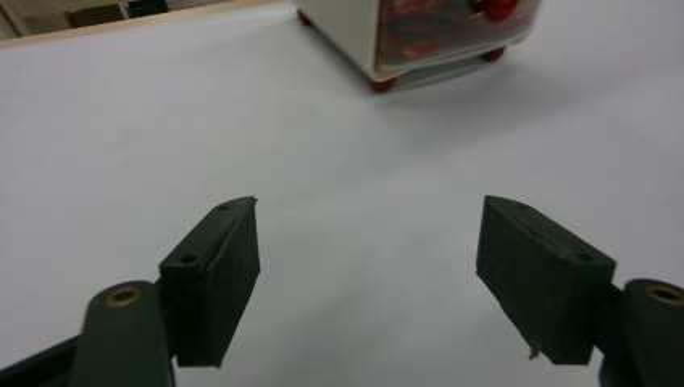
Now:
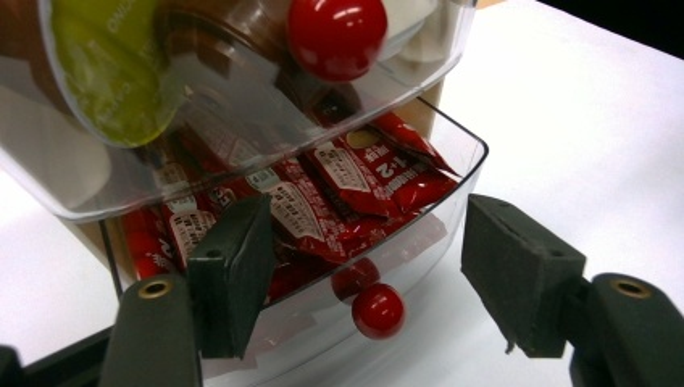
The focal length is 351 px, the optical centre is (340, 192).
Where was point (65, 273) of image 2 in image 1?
[258, 68]
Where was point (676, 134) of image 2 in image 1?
out of view
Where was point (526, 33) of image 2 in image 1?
out of view
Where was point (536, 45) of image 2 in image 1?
out of view
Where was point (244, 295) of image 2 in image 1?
on the gripper
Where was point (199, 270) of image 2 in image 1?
on the gripper
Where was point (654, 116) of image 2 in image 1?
out of view
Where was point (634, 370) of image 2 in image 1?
on the gripper
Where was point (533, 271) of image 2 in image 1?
on the gripper
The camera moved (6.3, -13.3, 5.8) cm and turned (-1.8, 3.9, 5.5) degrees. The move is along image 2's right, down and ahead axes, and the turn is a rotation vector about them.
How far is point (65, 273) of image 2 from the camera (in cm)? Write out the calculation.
Match in image 1: (258, 68)
Lens distortion: small
With the camera's turn undone = (258, 68) rotated by (1.8, -3.9, -5.5) degrees = (219, 63)
Disparity in y = 63 - 273 = -210 px
Pixels from centre = 63 - 192 = -129 px
Depth = (focal length × move down - pixels from centre × move ahead) / disparity = (351 × (-13.3) - (-129) × 5.8) / (-210) = (-4668.3 - (-748.2)) / (-210) = -3920.1 / (-210) = 18.7 cm
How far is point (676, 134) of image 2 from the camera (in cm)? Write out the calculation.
Match in image 1: out of view, so can't triangulate
Depth by eye ≈ 24.8 cm
